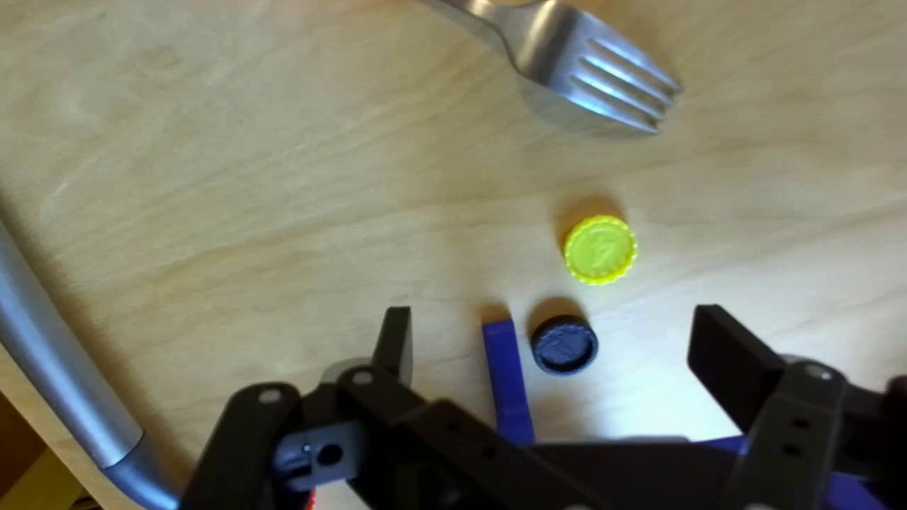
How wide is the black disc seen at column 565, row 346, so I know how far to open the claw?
Something like 30 mm.

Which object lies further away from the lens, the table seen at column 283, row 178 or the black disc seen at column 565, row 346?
It's the black disc.

